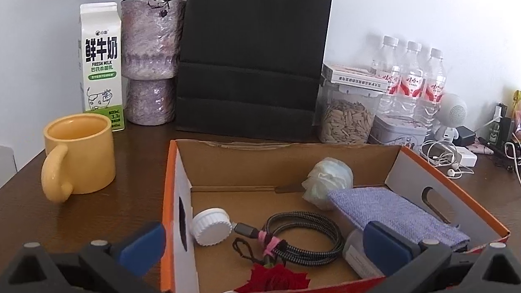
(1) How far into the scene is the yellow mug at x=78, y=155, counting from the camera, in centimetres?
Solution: 31.8 cm
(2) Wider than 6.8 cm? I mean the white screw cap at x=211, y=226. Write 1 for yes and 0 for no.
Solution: 0
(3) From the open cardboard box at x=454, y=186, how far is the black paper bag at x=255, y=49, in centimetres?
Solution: 38.4 cm
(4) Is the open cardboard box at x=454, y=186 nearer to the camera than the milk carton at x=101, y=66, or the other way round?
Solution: The open cardboard box
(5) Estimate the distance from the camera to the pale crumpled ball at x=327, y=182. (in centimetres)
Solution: 35.1 cm
